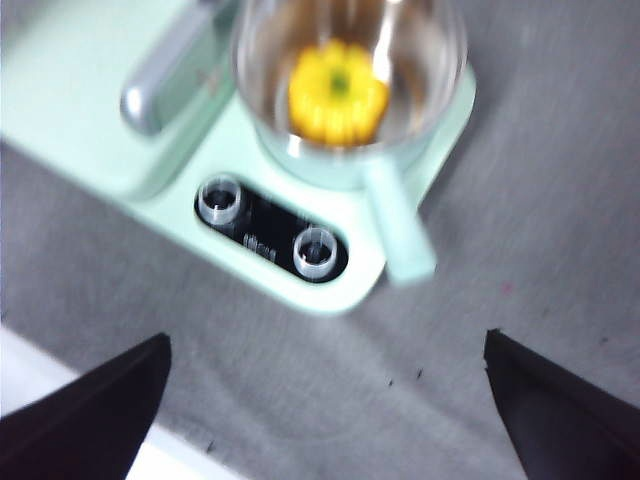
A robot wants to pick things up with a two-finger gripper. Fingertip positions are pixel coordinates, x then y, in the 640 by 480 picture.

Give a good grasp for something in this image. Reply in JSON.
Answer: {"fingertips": [[206, 169], [242, 237]]}

